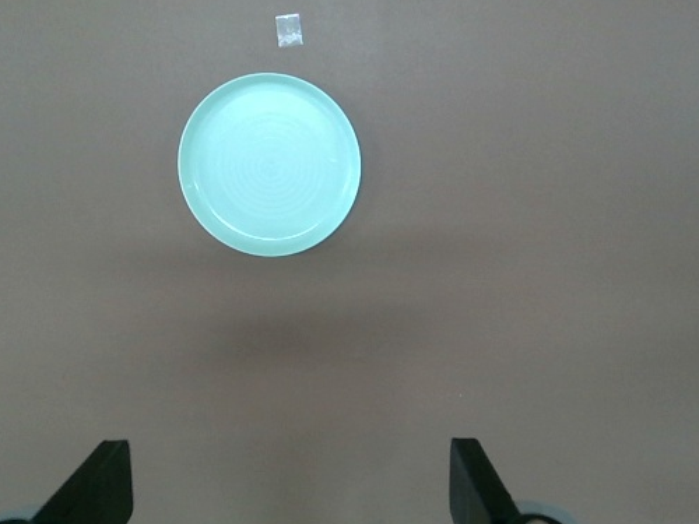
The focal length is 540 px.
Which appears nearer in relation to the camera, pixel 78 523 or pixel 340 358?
pixel 78 523

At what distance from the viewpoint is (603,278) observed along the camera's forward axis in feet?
2.024

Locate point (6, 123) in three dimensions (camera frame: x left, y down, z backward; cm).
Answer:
(35.0, -14.1, -53.0)

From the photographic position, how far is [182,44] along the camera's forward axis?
523 millimetres

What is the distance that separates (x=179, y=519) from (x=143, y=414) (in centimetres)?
15.0

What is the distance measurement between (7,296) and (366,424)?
43.1 centimetres

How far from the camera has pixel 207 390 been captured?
2.044ft

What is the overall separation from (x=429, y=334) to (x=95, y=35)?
0.470 m

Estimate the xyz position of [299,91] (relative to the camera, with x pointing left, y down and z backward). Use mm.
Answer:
(51, -172, -541)

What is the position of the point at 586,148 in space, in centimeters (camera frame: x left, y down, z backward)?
(-24.9, -11.9, -57.6)

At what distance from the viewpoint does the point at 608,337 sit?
0.636 metres

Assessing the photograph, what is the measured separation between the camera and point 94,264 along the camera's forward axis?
0.575 metres

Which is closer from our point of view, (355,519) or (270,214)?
(270,214)

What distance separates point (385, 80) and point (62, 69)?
0.324 m

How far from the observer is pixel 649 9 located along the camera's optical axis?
542mm

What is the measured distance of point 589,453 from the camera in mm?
676

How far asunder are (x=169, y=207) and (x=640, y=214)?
0.508 meters

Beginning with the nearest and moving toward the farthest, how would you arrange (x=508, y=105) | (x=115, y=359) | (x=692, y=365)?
(x=508, y=105)
(x=115, y=359)
(x=692, y=365)

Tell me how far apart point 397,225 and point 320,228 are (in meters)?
0.083

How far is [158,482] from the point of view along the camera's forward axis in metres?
0.651

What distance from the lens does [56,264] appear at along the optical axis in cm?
57.2

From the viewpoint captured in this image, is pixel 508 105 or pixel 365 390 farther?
pixel 365 390

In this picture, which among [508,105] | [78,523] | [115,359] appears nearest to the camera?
[78,523]
